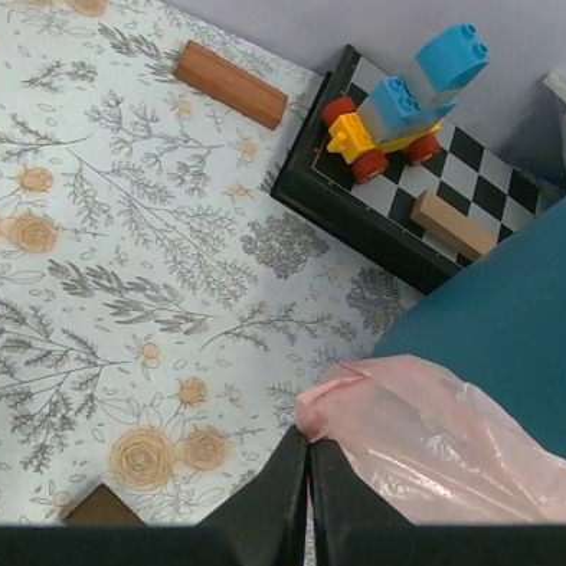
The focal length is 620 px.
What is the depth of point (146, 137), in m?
0.454
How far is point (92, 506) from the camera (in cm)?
35.0
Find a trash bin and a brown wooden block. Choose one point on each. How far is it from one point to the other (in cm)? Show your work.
Trash bin: pixel (547, 324), depth ≈ 27.4 cm
Brown wooden block: pixel (203, 71), depth ≈ 48.1 cm
Difference in the image plane ≈ 28.2 cm
Depth difference = 48.1 - 27.4 = 20.7 cm
Distance = sqrt(difference in the image plane^2 + depth difference^2) = sqrt(28.2^2 + 20.7^2) = 35.0 cm
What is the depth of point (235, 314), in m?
0.445
